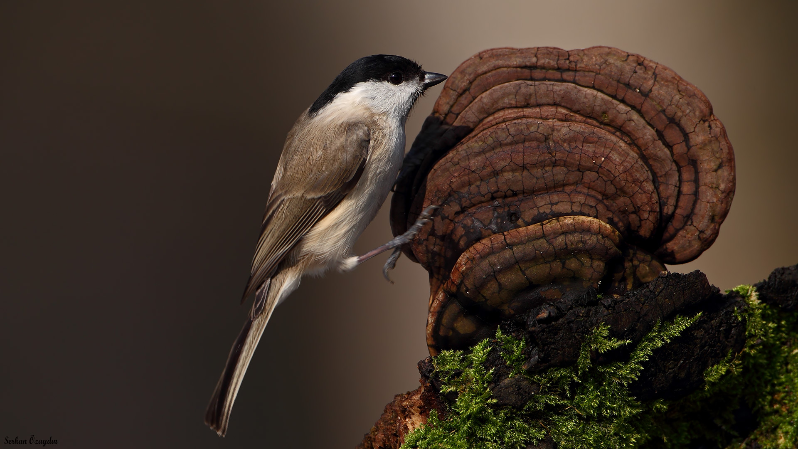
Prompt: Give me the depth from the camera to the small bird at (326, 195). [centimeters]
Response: 15.2 cm

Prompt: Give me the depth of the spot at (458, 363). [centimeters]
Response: 11.2 cm

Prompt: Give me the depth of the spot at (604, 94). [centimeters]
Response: 12.0 cm

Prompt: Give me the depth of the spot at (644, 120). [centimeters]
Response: 11.8 cm

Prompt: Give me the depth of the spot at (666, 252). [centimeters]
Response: 12.2 cm

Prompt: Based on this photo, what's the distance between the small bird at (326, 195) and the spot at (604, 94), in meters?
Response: 0.076 m

